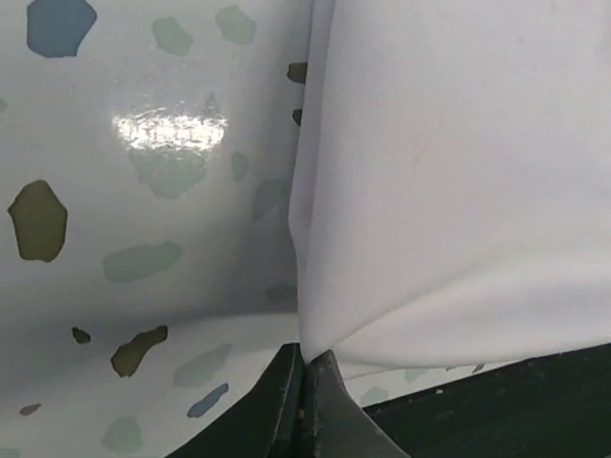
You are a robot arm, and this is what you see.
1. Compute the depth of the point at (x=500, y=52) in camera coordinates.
About 16.9 centimetres.
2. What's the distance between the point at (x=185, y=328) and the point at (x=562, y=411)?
About 25.2 centimetres.
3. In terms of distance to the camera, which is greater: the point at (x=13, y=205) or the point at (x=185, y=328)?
The point at (x=185, y=328).
